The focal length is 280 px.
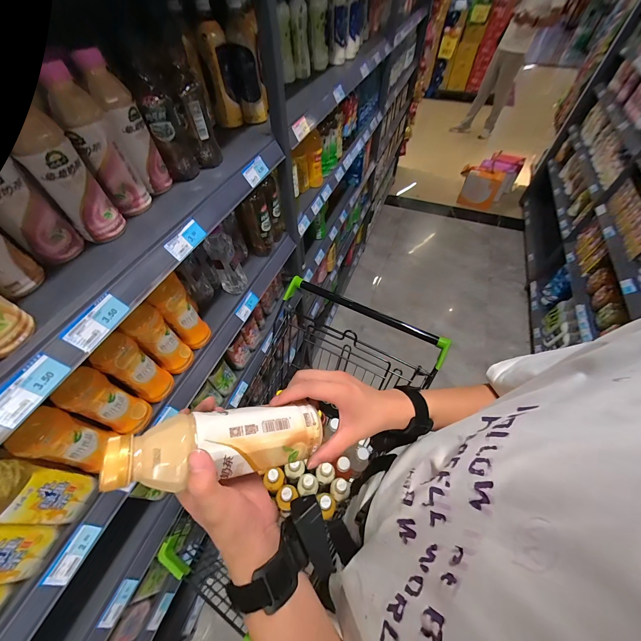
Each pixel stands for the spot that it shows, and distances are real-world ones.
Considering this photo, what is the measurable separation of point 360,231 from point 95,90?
203.9cm

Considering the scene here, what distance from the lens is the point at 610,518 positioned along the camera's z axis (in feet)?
0.50

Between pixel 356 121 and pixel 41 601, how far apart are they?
1779mm

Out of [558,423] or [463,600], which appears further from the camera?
[558,423]

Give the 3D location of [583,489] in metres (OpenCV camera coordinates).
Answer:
(0.163, 0.105, 0.171)

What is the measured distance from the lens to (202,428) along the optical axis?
0.24 m

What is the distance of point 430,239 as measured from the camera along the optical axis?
98.03 inches

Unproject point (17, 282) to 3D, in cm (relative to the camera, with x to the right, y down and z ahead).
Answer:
(-40.5, -5.1, 36.8)

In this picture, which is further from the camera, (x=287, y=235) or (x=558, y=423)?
(x=287, y=235)

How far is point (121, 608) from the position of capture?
1.954 feet

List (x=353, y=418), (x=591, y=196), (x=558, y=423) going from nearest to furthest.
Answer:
(x=558, y=423), (x=353, y=418), (x=591, y=196)

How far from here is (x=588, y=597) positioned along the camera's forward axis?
0.448 ft

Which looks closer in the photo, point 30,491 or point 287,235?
point 30,491

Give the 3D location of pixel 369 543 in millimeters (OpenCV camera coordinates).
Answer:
(54, 246, 303)

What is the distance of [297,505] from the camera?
0.968 feet

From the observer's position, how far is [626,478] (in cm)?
15.8

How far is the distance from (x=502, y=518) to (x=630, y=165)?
8.137 feet

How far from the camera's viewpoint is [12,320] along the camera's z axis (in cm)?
31.4

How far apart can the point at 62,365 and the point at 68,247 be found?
19.4 centimetres

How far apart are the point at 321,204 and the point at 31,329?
940 millimetres

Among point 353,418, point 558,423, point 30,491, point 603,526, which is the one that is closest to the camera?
point 603,526

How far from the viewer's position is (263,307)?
96.9cm

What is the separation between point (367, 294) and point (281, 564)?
6.349 ft
